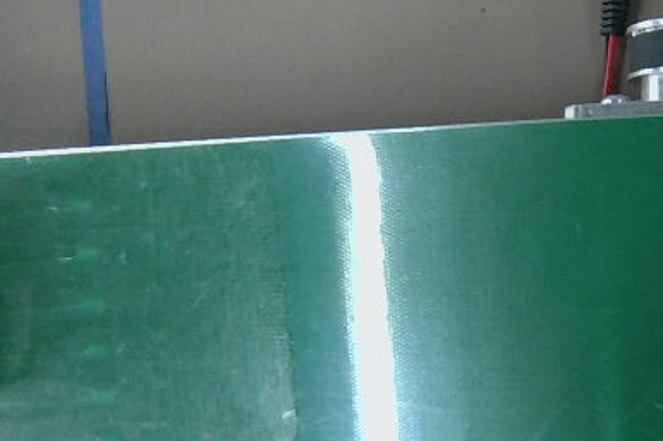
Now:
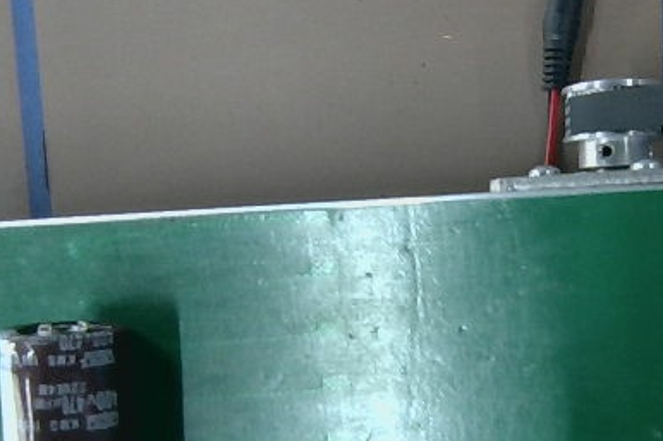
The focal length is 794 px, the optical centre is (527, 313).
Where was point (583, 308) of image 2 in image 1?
[650, 229]
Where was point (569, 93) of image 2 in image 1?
[634, 31]
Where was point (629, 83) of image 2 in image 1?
out of view
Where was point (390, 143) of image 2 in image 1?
[448, 86]
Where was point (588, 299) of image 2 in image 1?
[655, 220]
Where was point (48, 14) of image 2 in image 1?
out of view
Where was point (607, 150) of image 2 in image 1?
out of view
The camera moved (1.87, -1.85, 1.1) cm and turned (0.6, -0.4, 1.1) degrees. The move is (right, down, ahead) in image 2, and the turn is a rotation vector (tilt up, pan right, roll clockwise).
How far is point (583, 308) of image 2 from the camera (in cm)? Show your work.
Same point in image 1: (650, 229)
Lens distortion: small
Without the rotation = (650, 229) rotated by (-0.6, 0.4, -1.1) degrees = (654, 235)
Parallax in y = 235 - 308 = -73 px
Pixels from centre = 235 - 313 = -78 px
Depth = (focal length · move down - pixels from centre · move ahead) / parallax = (794 · (-1.85) - (-78) · 1.1) / (-73) = (-1468.9 - (-85.8)) / (-73) = -1383.1 / (-73) = 18.9 cm
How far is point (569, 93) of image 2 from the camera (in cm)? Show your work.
Same point in image 1: (634, 31)
Lens distortion: small
Without the rotation = (634, 31) rotated by (-0.6, 0.4, -1.1) degrees = (634, 38)
Parallax in x = 634 - 569 = 65 px
Pixels from centre = 634 - 527 = 107 px
Depth = (focal length · move right - pixels from centre · move ahead) / parallax = (794 · 1.87 - 107 · 1.1) / 65 = (1484.78 - 117.7) / 65 = 1367.08 / 65 = 21.0 cm
